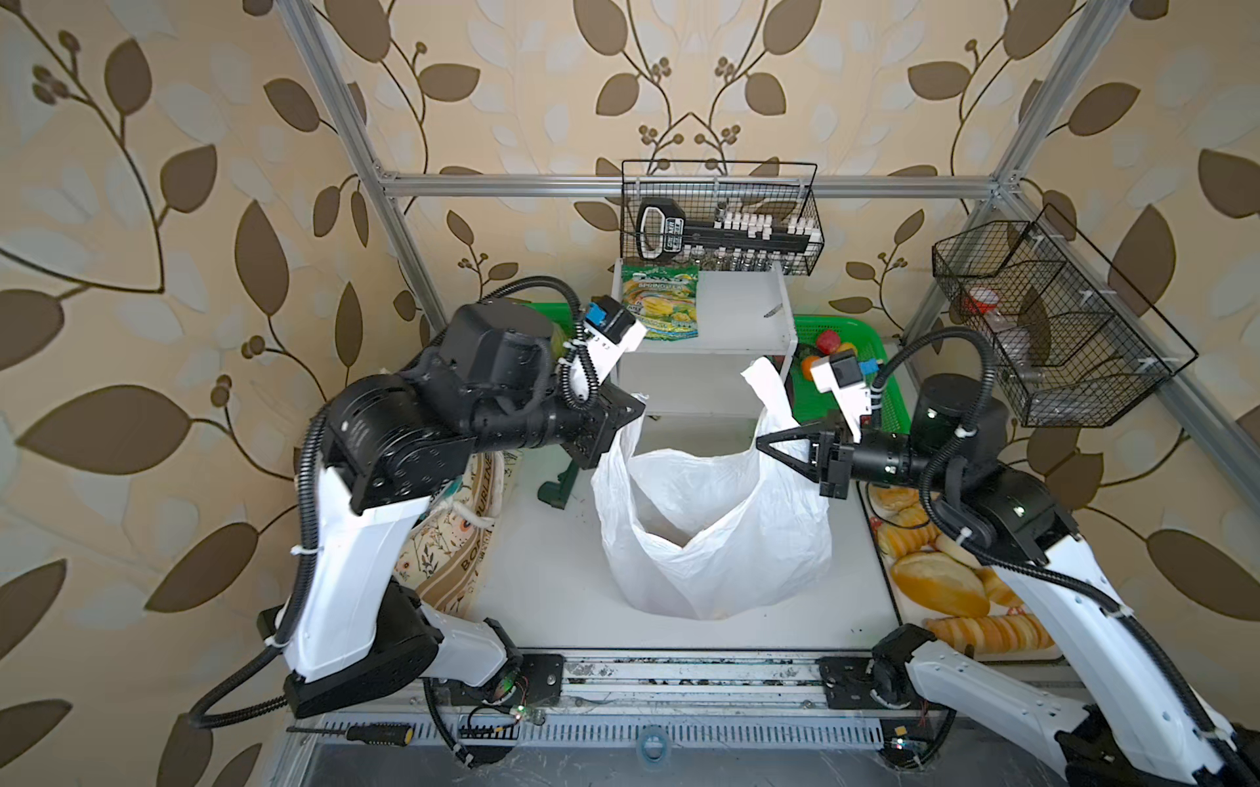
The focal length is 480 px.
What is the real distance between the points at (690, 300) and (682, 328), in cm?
6.5
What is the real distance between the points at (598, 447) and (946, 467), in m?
0.34
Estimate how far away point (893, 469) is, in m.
0.49
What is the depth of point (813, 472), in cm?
52.9
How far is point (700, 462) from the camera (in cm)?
64.2
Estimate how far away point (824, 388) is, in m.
0.50
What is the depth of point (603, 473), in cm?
54.2
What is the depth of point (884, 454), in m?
0.50
